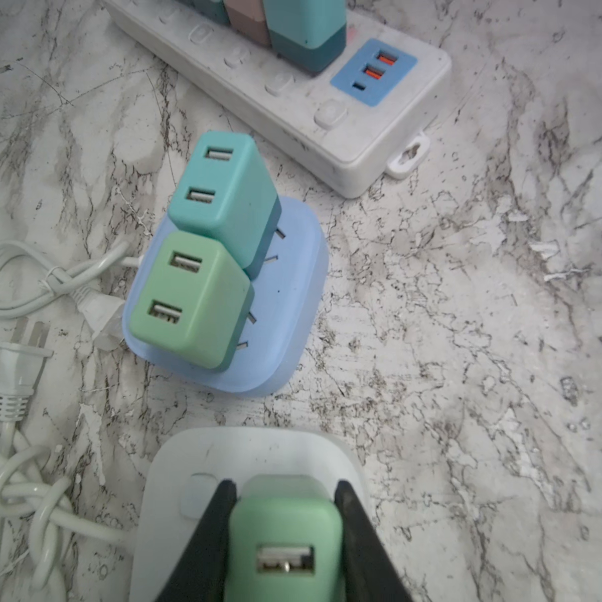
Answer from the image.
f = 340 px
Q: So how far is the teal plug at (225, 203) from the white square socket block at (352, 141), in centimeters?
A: 8.5 cm
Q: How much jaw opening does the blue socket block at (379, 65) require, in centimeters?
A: 3.3 cm
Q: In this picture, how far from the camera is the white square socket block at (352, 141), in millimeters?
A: 168 mm
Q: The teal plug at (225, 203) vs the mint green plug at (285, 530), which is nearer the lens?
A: the mint green plug
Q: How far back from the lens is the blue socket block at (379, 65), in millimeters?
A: 176 mm
